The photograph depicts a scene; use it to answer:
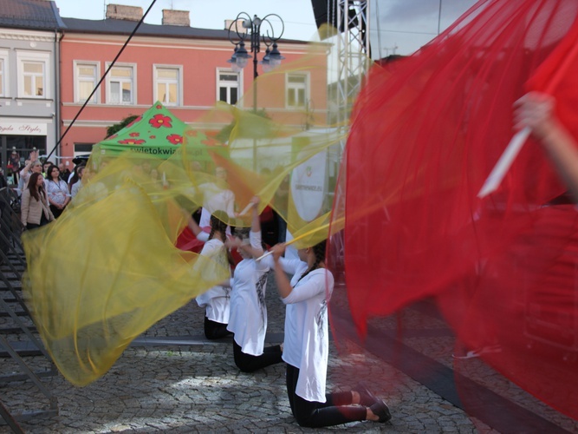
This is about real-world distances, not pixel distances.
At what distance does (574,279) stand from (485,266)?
0.83 feet

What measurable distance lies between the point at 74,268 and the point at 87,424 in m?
1.30

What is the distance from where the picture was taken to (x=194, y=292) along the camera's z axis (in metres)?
3.90

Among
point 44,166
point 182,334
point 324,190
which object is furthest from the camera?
point 44,166

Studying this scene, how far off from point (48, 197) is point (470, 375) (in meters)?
12.9

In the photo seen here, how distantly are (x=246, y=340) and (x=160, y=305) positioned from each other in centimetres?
213

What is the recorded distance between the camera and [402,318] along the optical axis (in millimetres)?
2131

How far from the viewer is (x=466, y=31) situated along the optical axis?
211cm

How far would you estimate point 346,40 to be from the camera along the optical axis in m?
3.63

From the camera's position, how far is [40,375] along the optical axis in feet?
17.8

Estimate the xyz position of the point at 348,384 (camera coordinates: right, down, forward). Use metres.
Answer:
(0.27, 0.76, 2.88)

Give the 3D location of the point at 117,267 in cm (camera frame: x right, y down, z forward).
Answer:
(-103, 30, 378)

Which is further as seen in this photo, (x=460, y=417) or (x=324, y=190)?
(x=460, y=417)

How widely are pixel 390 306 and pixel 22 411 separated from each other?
3670 millimetres

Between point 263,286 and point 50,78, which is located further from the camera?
point 50,78

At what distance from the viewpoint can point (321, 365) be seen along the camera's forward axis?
4.37 m

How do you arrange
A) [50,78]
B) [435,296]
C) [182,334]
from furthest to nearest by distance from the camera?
[50,78], [182,334], [435,296]

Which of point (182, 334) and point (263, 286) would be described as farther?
point (182, 334)

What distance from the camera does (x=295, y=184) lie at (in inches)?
152

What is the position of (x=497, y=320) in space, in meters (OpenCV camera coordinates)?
(0.61, 0.30, 1.84)

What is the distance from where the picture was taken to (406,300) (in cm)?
202

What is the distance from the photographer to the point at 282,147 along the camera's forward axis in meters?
3.79

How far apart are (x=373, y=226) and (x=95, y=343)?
230cm
